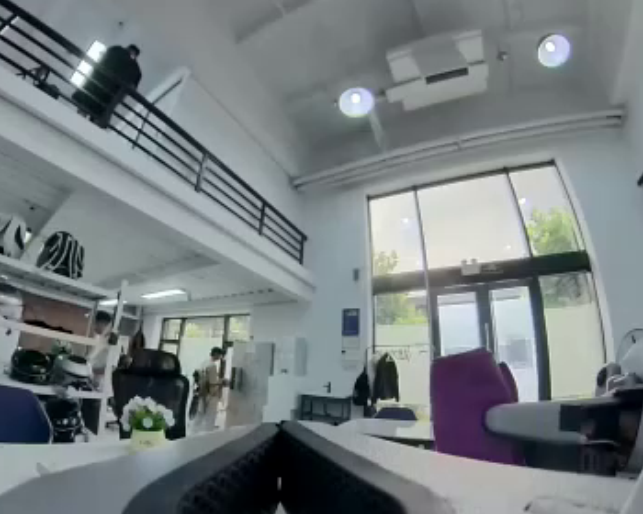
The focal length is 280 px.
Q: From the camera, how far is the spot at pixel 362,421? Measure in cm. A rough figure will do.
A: About 187 cm.
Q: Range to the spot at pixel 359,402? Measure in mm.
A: About 3738 mm.
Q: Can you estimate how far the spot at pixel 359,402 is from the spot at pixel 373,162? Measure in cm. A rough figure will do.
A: About 406 cm.
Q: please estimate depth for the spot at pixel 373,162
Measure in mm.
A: About 5033 mm.
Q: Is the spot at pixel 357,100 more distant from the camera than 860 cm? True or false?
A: False.
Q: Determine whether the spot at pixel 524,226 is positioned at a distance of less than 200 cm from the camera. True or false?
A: False.
